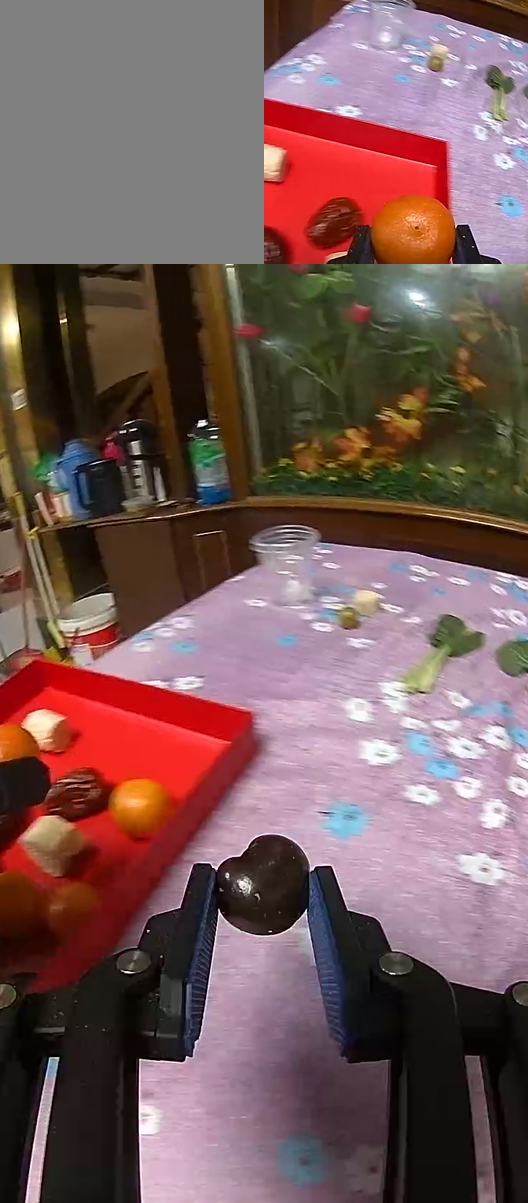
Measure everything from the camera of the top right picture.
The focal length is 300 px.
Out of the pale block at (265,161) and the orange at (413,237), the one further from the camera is the pale block.
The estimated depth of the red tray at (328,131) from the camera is 0.28 m.
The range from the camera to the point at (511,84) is 0.47 m.
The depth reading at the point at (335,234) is 0.19 m.
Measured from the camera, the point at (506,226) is 0.25 m away.
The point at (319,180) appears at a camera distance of 0.25 m.
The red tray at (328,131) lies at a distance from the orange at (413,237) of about 0.20 m.
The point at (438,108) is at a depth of 0.37 m.
